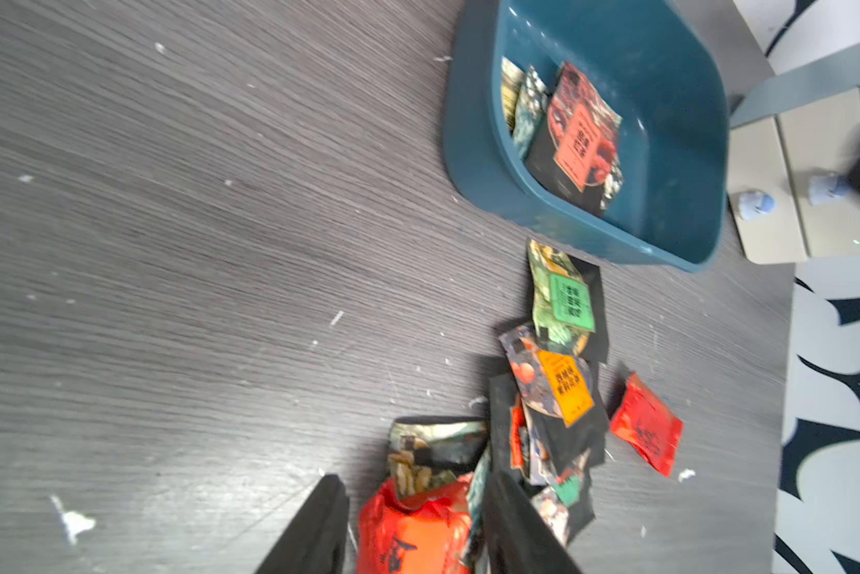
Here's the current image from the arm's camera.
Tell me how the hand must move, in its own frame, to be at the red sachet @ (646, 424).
Right: 21.9cm / down: 14.9cm / forward: 17.1cm.

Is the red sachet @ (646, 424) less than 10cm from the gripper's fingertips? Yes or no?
No.

